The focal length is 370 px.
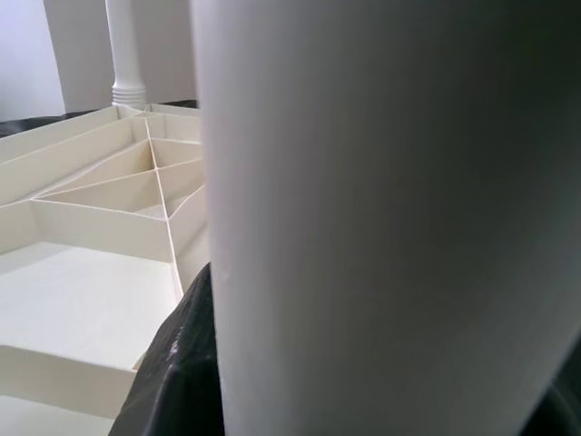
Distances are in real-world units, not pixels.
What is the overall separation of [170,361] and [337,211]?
38 mm

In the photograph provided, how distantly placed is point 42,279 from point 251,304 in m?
0.20

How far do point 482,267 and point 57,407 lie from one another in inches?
6.30

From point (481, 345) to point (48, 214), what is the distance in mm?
252

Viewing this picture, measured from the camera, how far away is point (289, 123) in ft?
0.15

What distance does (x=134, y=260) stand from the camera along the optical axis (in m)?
0.23

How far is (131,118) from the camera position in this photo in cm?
42.4

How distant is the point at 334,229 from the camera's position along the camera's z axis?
0.157 ft

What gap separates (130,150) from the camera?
31.6 cm

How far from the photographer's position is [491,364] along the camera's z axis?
0.06 meters

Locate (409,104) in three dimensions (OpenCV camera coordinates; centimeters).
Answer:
(1.4, -1.2, 4.1)

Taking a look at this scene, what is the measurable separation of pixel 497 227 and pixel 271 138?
0.101 ft

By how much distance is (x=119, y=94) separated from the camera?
47.0 centimetres

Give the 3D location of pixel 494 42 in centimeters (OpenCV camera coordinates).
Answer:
(2.2, -1.8, 3.8)

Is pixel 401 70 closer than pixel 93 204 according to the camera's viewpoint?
Yes

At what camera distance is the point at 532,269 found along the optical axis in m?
0.05

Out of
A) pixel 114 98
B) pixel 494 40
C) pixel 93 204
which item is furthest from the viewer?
pixel 114 98

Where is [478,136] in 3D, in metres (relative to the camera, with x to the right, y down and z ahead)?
(0.022, -0.009, 0.042)

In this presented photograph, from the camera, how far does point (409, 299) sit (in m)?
0.05

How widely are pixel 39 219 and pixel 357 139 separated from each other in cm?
25.2

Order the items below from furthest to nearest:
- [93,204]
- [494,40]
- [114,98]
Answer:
[114,98] → [93,204] → [494,40]

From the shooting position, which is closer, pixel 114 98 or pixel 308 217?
pixel 308 217

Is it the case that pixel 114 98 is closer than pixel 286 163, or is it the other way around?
pixel 286 163
